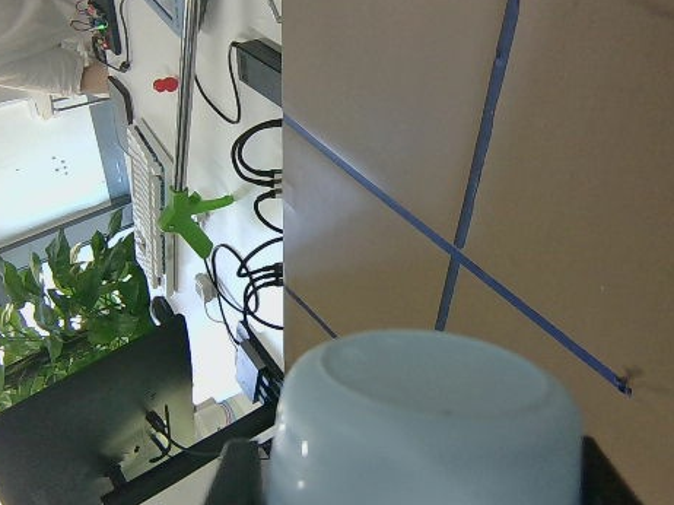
What's farther from the viewpoint: point (654,413) or point (362,102)? point (362,102)
Which is further off, point (574,245) or point (2,450)? point (2,450)
Report the depth value at point (308,229). 72.3 cm
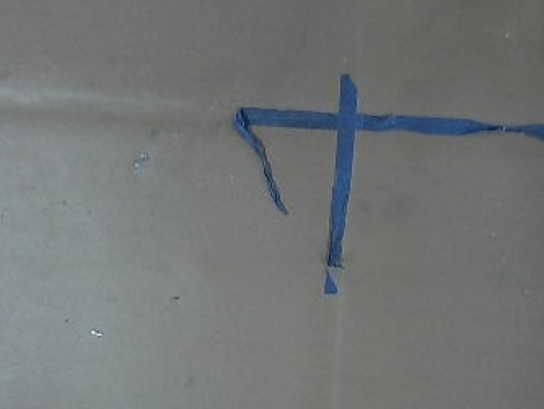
Report the depth value at point (419,109). 44.2 cm
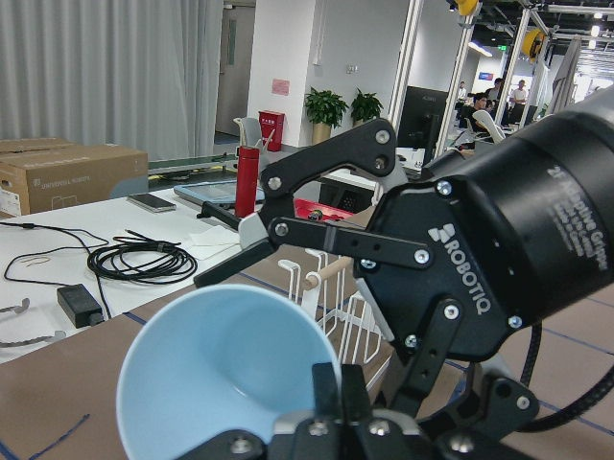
Report the depth value at point (12,233). 108.7 cm
